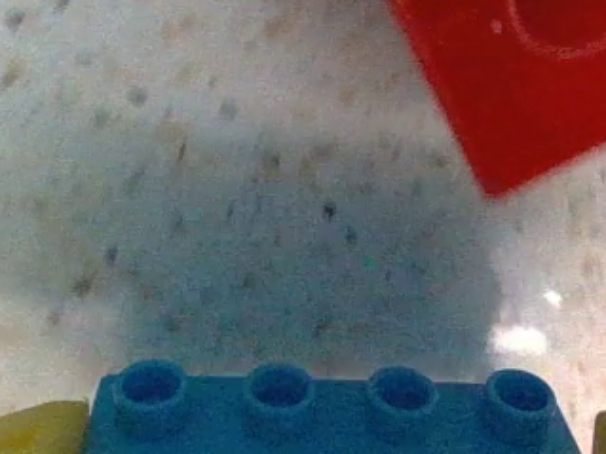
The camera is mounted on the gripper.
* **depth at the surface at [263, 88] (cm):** 9
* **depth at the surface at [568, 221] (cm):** 11
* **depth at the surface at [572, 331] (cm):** 12
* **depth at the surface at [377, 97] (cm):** 9
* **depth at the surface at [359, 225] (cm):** 10
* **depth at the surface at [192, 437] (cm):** 9
